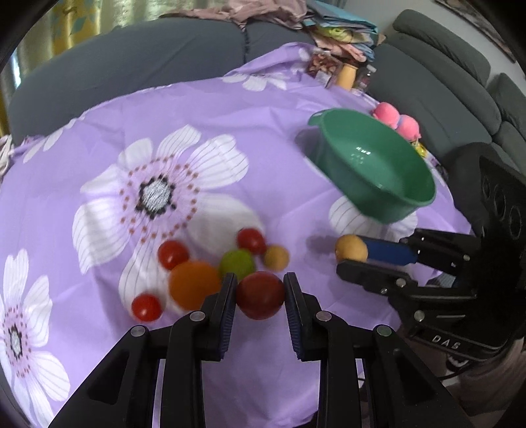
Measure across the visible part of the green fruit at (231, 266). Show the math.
Physical size ~ 3.2 cm
Opposite edges: (218, 270), (254, 261)
Size in pixels = sqrt((254 - 218)**2 + (270 - 261)**2) = 37 px
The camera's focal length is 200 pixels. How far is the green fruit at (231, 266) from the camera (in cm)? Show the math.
Depth = focal length * physical size / size in pixels = 200 * 3.2 / 37 = 17.3 cm
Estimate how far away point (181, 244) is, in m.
0.177
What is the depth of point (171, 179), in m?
0.211
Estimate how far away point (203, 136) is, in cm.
24.8
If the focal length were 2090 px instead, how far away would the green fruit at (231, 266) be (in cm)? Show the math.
Depth = focal length * physical size / size in pixels = 2090 * 3.2 / 37 = 180.8 cm
